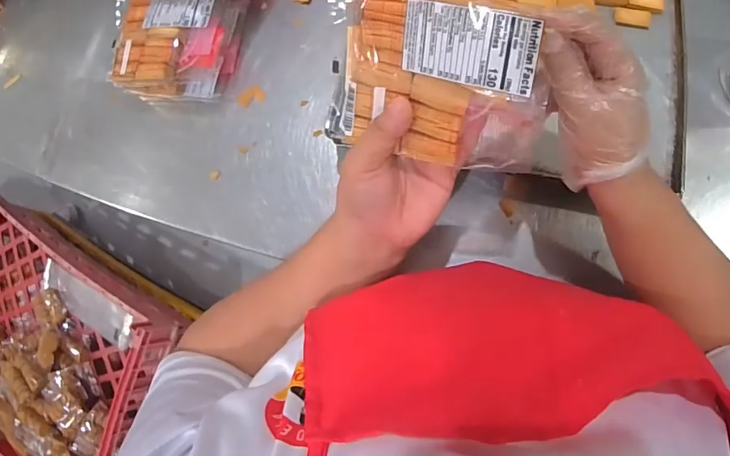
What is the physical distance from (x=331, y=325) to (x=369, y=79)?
0.497 feet

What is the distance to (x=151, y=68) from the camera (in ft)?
1.451

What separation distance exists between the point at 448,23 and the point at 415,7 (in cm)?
2.2

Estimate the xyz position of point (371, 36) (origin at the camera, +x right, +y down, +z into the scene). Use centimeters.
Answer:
(0.3, -11.6, 28.5)

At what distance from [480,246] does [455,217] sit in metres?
0.037

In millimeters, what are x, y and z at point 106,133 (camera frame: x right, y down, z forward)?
(-303, -98, 513)

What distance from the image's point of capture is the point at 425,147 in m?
0.308

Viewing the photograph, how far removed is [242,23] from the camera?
48.1cm

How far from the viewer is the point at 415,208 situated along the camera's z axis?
0.331 meters

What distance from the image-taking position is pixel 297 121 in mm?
485

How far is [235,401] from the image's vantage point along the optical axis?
10.04 inches

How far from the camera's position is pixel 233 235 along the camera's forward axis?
482 millimetres

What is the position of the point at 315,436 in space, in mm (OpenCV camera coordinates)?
(-25, 101, 223)

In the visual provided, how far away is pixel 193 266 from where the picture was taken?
1.405 m

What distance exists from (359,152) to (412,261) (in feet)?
0.613

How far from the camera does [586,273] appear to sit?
42.7cm

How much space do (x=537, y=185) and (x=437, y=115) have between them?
7.49 inches
